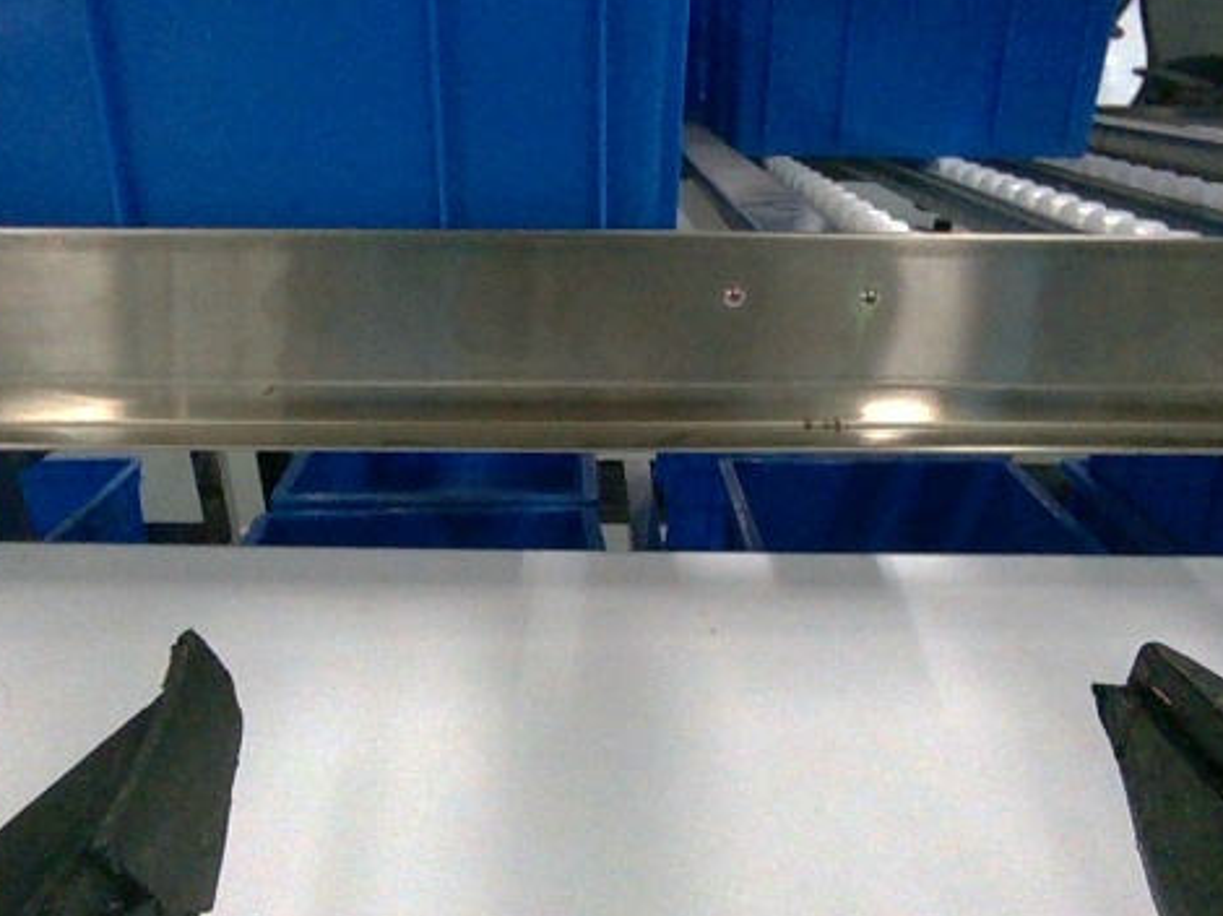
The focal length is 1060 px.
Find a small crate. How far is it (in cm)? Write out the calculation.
Location: (451, 526)
Opposite edges: (251, 529), (599, 529)
Apparent size = 599 - 251 = 348 px
Actual size ≈ 35.0 cm
Distance from the camera = focal length × actual size / apparent size = 1060 × 35.0 / 348 = 106.6 cm
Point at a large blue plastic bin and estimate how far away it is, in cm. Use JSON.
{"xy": [404, 22], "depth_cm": 41.2}
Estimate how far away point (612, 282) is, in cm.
44.1
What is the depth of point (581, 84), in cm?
42.2
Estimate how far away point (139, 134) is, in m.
0.431
